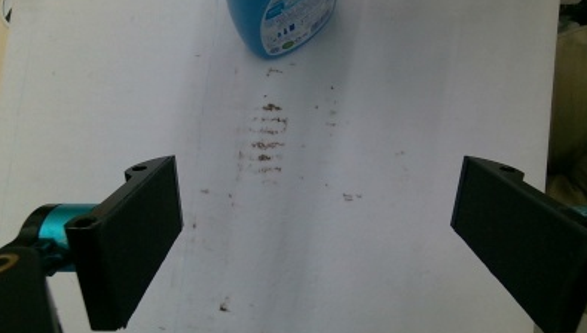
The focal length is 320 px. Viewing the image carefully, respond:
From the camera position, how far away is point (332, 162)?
275mm

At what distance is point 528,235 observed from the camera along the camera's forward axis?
0.08 meters

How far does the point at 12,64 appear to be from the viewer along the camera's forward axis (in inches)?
11.76

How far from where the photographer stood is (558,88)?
0.38 m

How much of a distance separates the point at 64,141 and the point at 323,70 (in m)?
0.24

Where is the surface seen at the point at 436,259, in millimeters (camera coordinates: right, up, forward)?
(117, -76, 266)

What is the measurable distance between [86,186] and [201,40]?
169 millimetres

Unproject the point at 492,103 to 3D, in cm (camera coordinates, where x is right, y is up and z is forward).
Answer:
(16.6, 5.3, 27.1)

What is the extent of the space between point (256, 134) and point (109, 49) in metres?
0.16

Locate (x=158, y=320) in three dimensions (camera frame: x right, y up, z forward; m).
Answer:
(-0.118, -0.134, 0.277)

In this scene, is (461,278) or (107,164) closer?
(461,278)

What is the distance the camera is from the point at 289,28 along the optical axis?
0.24m

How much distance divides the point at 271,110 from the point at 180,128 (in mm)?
83

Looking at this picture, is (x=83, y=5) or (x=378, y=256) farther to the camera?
(x=83, y=5)

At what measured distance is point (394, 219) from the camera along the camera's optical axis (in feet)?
0.88

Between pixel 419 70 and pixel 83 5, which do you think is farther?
pixel 83 5

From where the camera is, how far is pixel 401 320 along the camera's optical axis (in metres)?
0.26

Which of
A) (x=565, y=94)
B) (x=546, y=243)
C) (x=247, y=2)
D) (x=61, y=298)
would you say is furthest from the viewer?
(x=565, y=94)

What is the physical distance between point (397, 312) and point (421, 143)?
0.14m

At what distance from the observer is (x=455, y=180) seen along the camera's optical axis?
0.880ft

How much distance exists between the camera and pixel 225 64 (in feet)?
0.94

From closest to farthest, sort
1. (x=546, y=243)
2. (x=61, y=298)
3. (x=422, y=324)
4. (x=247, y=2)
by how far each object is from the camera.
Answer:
(x=546, y=243)
(x=247, y=2)
(x=422, y=324)
(x=61, y=298)

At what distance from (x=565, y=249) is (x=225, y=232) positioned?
0.796 feet
